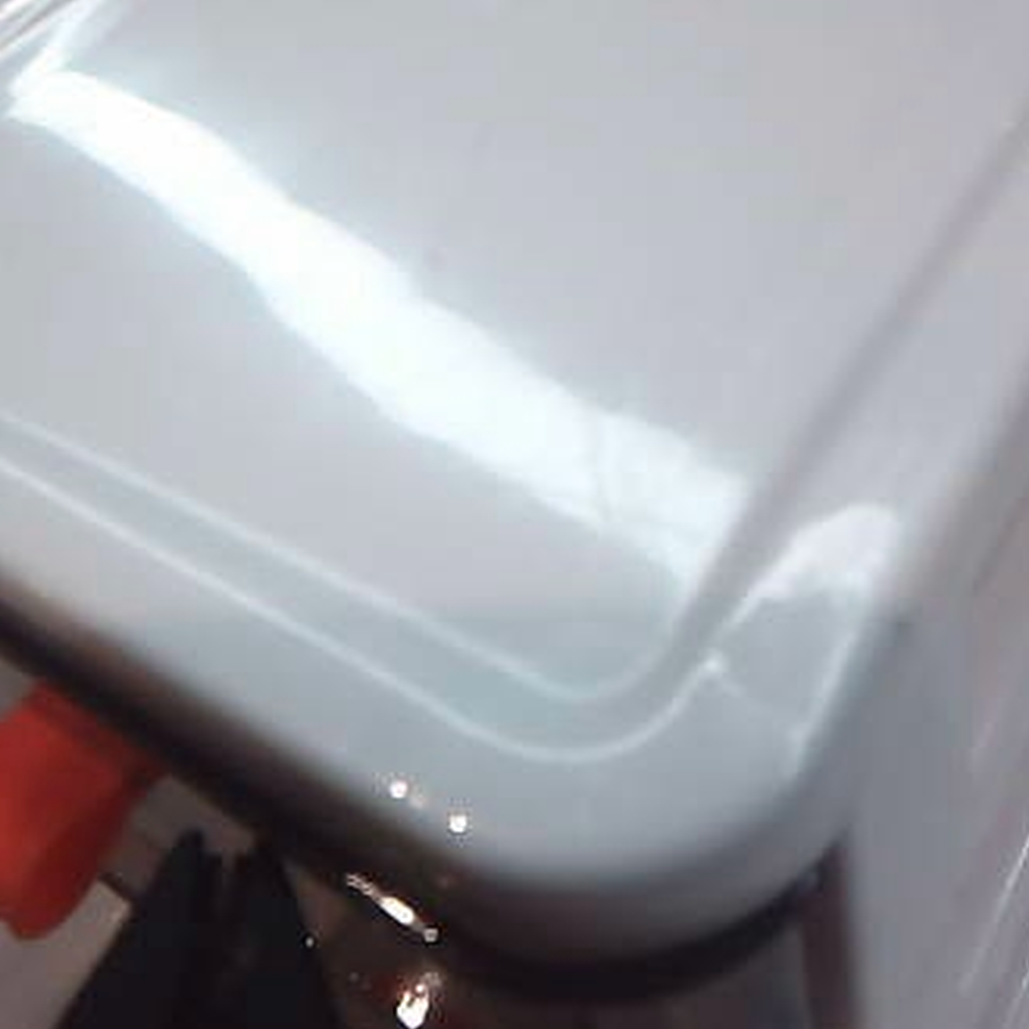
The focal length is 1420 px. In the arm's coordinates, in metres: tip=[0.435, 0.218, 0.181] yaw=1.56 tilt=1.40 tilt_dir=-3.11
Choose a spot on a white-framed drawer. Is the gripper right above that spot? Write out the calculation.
White-framed drawer: at (598, 223)
Going straight down, the gripper lands at: (232, 896)
Gap right in the image ≈ 0.030 m
Gap up in the image ≈ 0.049 m
Image right, in the arm's axes = (cos(yaw), sin(yaw)) = (cos(1.56), sin(1.56)) = (0.011, 1.000)
Image up, in the arm's axes = (-sin(yaw), cos(yaw)) = (-1.000, 0.011)
Move = gap right × image right + gap up × image up = 0.030 × (0.011, 1.000) + 0.049 × (-1.000, 0.011) = (-0.049, 0.031) m
Target = tip + move = (0.435, 0.218) + (-0.049, 0.031) = (0.386, 0.249) m
Length of the move = √((-0.049)² + 0.031²) = 0.058 m
Lined up (within 0.02 m)? 0.058 ≥ 0.02, so no
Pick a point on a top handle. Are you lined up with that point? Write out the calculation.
Top handle: at (20, 799)
Going straight down, the gripper lands at: (232, 896)
Gap right in the image ≈ -0.024 m
Gap up in the image ≈ 0.017 m
Image right, in the arm's axes = (cos(yaw), sin(yaw)) = (cos(1.56), sin(1.56)) = (0.011, 1.000)
Image up, in the arm's axes = (-sin(yaw), cos(yaw)) = (-1.000, 0.011)
Move = gap right × image right + gap up × image up = -0.024 × (0.011, 1.000) + 0.017 × (-1.000, 0.011) = (-0.017, -0.024) m
Target = tip + move = (0.435, 0.218) + (-0.017, -0.024) = (0.418, 0.194) m
Length of the move = √((-0.017)² + (-0.024)²) = 0.029 m
Lined up (within 0.02 m)? 0.029 ≥ 0.02, so no
